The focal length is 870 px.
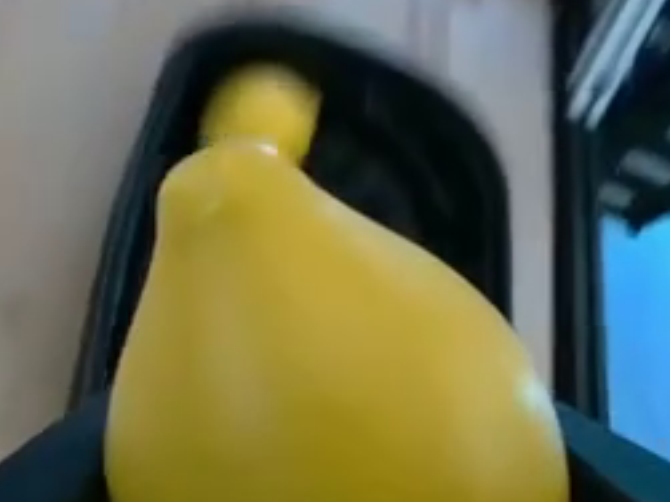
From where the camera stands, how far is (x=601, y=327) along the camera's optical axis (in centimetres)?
43.3

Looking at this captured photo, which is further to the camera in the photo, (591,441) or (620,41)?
(620,41)

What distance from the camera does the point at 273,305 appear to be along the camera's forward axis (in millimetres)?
72

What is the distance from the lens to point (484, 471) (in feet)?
0.23

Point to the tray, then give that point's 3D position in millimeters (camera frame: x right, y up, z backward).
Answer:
(452, 193), at (49, 24, -378)

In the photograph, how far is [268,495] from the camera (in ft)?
0.23

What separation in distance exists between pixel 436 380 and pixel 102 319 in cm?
20.7

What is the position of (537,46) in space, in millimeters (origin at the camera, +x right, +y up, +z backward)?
(112, 115, -505)

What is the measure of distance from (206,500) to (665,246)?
168.4cm

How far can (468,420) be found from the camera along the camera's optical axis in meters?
0.07

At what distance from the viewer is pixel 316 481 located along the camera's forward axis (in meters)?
0.07

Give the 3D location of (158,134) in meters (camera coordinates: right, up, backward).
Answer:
(-0.062, 0.040, -0.299)

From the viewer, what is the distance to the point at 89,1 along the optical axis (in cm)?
36.9

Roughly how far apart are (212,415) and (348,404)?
0.01 meters

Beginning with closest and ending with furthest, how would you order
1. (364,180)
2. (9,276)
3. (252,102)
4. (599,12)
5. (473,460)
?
(473,460)
(9,276)
(252,102)
(364,180)
(599,12)

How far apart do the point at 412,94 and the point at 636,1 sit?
0.17 metres

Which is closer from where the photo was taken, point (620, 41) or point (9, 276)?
point (9, 276)

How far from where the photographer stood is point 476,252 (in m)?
0.36
